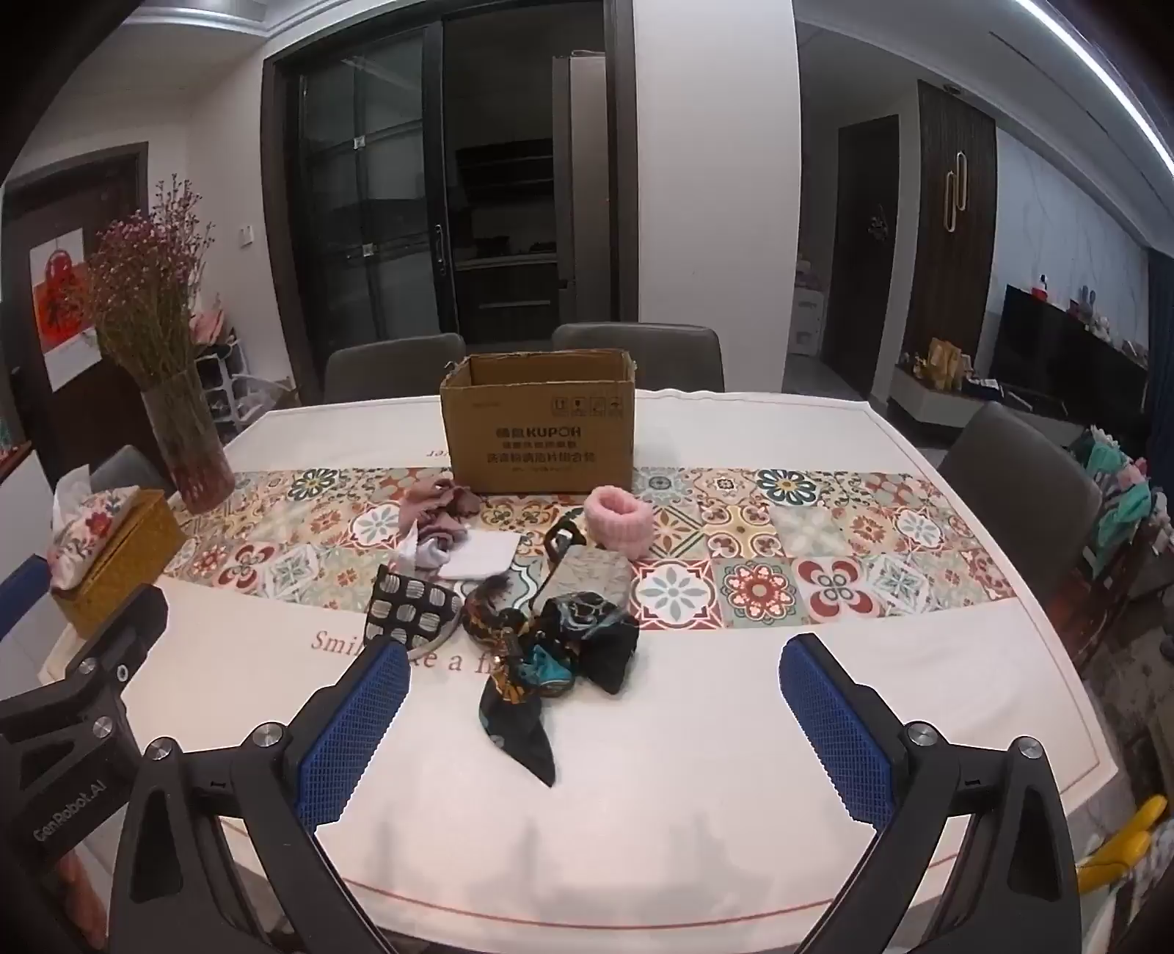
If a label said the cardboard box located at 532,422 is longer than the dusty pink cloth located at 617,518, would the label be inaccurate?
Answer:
no
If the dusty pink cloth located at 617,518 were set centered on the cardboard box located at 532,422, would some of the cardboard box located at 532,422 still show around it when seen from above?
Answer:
yes
